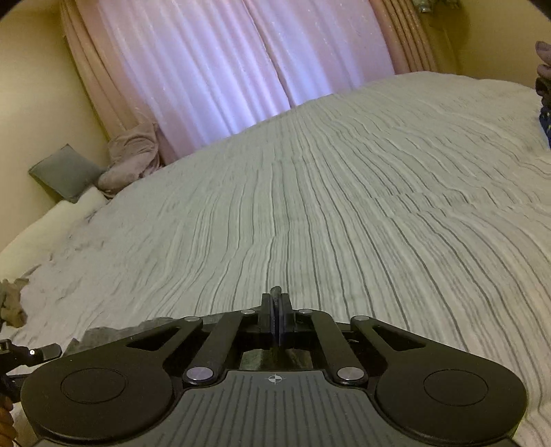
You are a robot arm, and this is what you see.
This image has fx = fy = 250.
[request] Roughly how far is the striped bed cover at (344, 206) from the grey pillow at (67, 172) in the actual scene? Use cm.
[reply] 151.5 centimetres
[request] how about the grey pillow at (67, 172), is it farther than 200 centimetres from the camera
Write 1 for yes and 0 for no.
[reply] 0
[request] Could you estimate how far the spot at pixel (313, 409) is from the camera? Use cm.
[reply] 4.5 centimetres
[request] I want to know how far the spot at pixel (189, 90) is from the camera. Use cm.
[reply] 140.3 centimetres
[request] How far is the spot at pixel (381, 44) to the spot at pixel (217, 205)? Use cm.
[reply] 150.5 centimetres
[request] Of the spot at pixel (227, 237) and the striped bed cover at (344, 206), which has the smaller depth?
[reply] the striped bed cover at (344, 206)
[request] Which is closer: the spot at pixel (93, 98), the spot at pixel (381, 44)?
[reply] the spot at pixel (381, 44)
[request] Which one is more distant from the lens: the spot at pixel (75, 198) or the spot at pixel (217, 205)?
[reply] the spot at pixel (75, 198)
